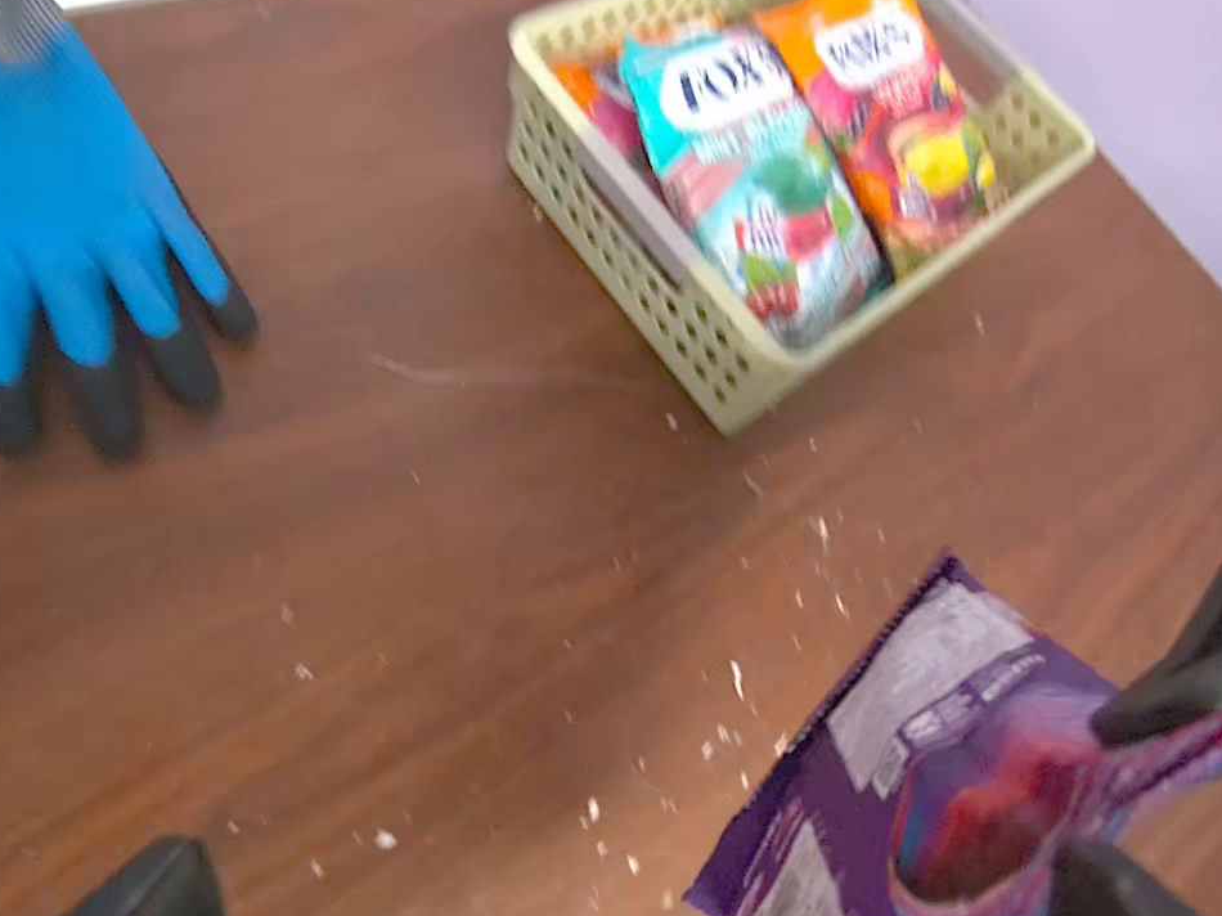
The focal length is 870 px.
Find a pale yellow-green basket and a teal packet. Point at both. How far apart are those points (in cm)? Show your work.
Pale yellow-green basket: pixel (588, 189), depth ≈ 42.9 cm
Teal packet: pixel (735, 142), depth ≈ 42.1 cm
Offset in the image plane ≈ 7.5 cm
Depth offset = 42.9 − 42.1 = 0.8 cm
Straight-line distance = √(offset in the image plane² + depth offset²) = √(7.5² + 0.8²) = 7.5 cm
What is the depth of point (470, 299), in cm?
44.6
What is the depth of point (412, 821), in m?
0.329
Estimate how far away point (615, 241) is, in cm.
43.5
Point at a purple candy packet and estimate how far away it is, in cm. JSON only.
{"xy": [880, 870], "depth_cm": 18.1}
